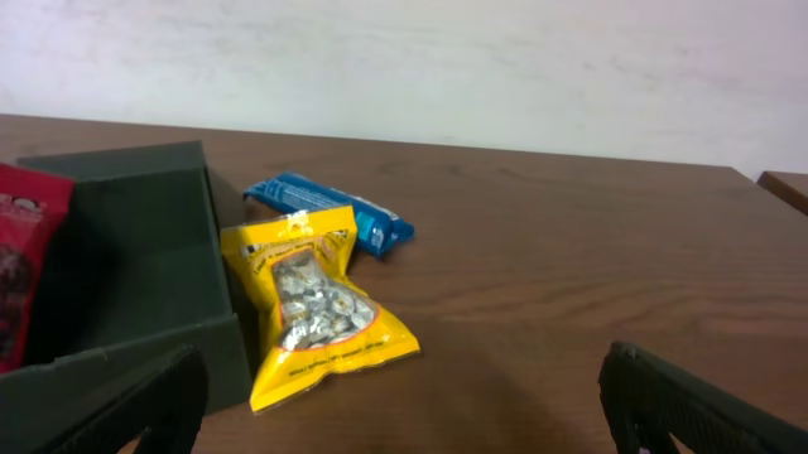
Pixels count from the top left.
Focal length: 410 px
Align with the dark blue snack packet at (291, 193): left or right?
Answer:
Left.
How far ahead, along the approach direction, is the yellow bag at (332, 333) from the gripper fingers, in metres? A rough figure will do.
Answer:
Close to 0.14 metres.
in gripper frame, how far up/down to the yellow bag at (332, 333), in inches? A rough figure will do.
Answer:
The gripper's vertical error to the yellow bag at (332, 333), expressed in its own frame, is 4 inches down.
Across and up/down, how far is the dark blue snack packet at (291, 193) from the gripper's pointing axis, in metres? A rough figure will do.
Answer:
It's 0.11 metres to the left and 0.07 metres down.
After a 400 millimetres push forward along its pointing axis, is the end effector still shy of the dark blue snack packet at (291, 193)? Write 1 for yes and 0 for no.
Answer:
0
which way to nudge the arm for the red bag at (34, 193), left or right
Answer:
The red bag at (34, 193)? left.
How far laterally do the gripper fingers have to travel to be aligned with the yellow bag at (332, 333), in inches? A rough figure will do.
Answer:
From here, 2 inches to the left.
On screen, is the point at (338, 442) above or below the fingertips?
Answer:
The point at (338, 442) appears below the fingertips in the photo.
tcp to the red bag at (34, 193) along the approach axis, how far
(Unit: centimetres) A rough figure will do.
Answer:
Looks like 18 centimetres.
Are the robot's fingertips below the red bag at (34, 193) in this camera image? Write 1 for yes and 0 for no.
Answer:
1.
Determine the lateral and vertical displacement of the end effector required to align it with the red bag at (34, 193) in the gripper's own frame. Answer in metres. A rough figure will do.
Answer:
To line the gripper up with the red bag at (34, 193) in its own frame, it should move 0.25 metres to the left and 0.02 metres down.
